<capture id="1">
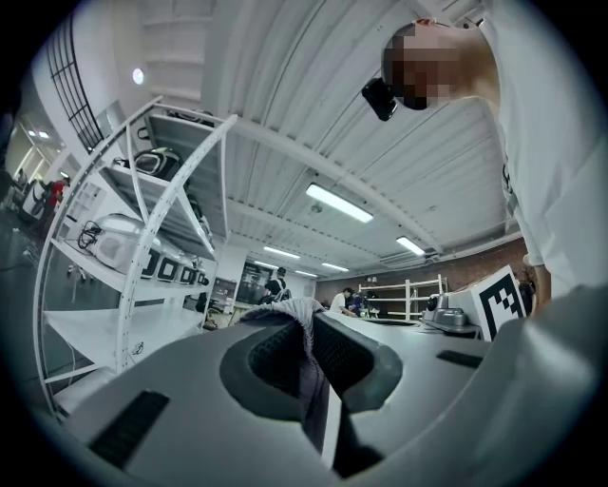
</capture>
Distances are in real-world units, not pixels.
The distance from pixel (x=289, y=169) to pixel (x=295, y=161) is 0.2 metres.
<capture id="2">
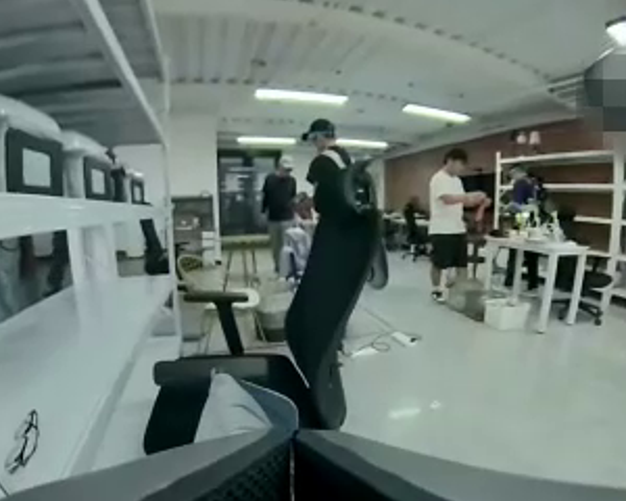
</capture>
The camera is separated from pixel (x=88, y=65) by 0.7 metres.
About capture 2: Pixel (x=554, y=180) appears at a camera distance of 4.0 metres.
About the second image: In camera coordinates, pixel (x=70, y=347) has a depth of 0.7 metres.
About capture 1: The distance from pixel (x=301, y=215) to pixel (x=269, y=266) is 3.2 metres.
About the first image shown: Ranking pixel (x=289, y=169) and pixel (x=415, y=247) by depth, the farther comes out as pixel (x=415, y=247).
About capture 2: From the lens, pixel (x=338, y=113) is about 5.0 metres away.
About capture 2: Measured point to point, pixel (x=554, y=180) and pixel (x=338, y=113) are 3.4 metres apart.
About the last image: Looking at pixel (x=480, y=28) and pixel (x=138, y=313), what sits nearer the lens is pixel (x=138, y=313).
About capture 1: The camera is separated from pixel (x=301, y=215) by 3.2 metres.
